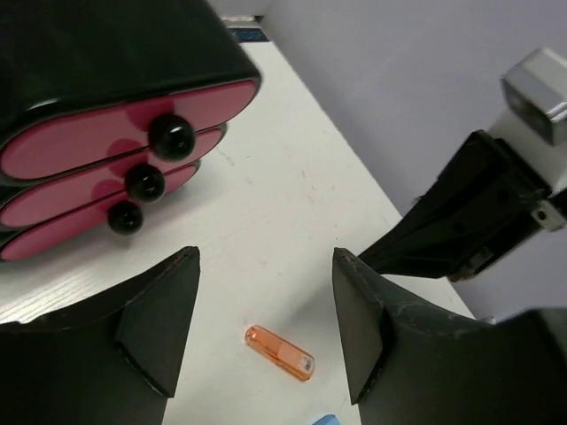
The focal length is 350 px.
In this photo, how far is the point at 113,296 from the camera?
0.09 metres

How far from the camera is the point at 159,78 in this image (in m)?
0.19

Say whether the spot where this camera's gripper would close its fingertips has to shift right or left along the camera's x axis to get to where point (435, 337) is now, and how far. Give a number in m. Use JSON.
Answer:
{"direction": "right", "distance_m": 0.029}

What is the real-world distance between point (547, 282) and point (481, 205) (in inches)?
19.78

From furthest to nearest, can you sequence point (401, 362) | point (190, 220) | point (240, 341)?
point (190, 220) → point (240, 341) → point (401, 362)

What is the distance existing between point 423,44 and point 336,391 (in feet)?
1.77

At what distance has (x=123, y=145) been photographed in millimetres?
215

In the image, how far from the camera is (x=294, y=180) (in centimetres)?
51.4

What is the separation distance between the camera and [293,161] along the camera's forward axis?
1.750ft

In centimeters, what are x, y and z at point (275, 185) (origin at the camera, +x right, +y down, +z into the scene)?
(-0.1, -4.2, 48.6)

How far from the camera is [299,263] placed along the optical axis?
1.461 ft

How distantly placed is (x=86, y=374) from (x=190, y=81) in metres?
0.18

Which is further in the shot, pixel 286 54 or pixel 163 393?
pixel 286 54

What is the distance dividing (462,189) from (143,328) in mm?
217

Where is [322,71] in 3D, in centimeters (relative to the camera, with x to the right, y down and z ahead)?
(8.9, -28.6, 68.4)

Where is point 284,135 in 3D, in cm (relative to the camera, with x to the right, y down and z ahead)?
(1.3, -12.6, 55.0)

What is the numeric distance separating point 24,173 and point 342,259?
0.537 feet

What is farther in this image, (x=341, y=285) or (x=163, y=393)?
(x=341, y=285)

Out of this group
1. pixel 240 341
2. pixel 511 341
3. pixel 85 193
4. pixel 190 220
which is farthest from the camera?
pixel 190 220

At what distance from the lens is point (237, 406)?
1.055 ft

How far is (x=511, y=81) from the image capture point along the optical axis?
0.19 metres

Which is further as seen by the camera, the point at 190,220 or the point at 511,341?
the point at 190,220

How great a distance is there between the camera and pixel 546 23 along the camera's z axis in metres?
0.47

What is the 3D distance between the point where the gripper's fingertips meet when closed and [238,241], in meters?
0.26

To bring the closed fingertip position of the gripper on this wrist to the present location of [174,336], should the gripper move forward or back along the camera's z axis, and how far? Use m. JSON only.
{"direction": "back", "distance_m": 0.032}

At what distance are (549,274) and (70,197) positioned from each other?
2.291ft

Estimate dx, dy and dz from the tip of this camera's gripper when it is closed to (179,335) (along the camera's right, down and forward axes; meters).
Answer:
(-0.029, 0.025, -0.027)
